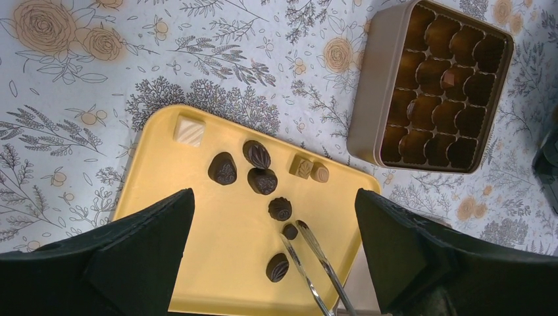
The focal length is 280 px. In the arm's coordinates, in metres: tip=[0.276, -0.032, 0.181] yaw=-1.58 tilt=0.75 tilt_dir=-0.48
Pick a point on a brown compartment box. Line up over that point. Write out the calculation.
Brown compartment box: at (431, 83)
Where the gripper would land: (217, 147)
Offset right in the image ~ 0.253 m
Offset up in the image ~ 0.068 m
Image right, in the arm's axes = (cos(yaw), sin(yaw)) = (cos(-1.58), sin(-1.58)) = (-0.009, -1.000)
Image up, in the arm's axes = (-sin(yaw), cos(yaw)) = (1.000, -0.009)
Move = offset right * image right + offset up * image up = 0.253 * (-0.009, -1.000) + 0.068 * (1.000, -0.009) = (0.066, -0.254) m
New position = tip + move = (0.276, -0.032) + (0.066, -0.254) = (0.342, -0.286) m
Length of the move = sqrt(0.066**2 + (-0.254)**2) = 0.262 m
Lined up to begin with (within 0.02 m)? 0.262 >= 0.02, so no
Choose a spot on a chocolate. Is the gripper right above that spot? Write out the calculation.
Chocolate: at (222, 171)
Where the gripper would land: (217, 147)
Offset right in the image ~ 0.001 m
Offset up in the image ~ -0.023 m
Image right, in the arm's axes = (cos(yaw), sin(yaw)) = (cos(-1.58), sin(-1.58)) = (-0.009, -1.000)
Image up, in the arm's axes = (-sin(yaw), cos(yaw)) = (1.000, -0.009)
Move = offset right * image right + offset up * image up = 0.001 * (-0.009, -1.000) + (-0.023) * (1.000, -0.009) = (-0.023, -0.001) m
New position = tip + move = (0.276, -0.032) + (-0.023, -0.001) = (0.253, -0.033) m
Length of the move = sqrt((-0.023)**2 + (-0.001)**2) = 0.023 m
Lined up (within 0.02 m)? 0.023 >= 0.02, so no
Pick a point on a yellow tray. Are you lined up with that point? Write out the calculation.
Yellow tray: at (224, 286)
Where the gripper would land: (217, 147)
Offset right in the image ~ 0.001 m
Offset up in the image ~ -0.173 m
Image right, in the arm's axes = (cos(yaw), sin(yaw)) = (cos(-1.58), sin(-1.58)) = (-0.009, -1.000)
Image up, in the arm's axes = (-sin(yaw), cos(yaw)) = (1.000, -0.009)
Move = offset right * image right + offset up * image up = 0.001 * (-0.009, -1.000) + (-0.173) * (1.000, -0.009) = (-0.173, 0.001) m
New position = tip + move = (0.276, -0.032) + (-0.173, 0.001) = (0.103, -0.031) m
Length of the move = sqrt((-0.173)**2 + 0.001**2) = 0.173 m
Lined up (within 0.02 m)? 0.173 >= 0.02, so no
